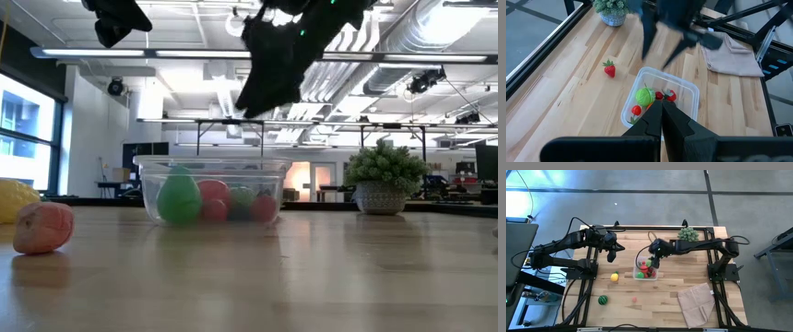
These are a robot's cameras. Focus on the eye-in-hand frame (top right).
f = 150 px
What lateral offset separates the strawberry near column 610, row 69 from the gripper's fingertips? 5.1 inches to the left.
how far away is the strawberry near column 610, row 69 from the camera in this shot 16.9 inches.
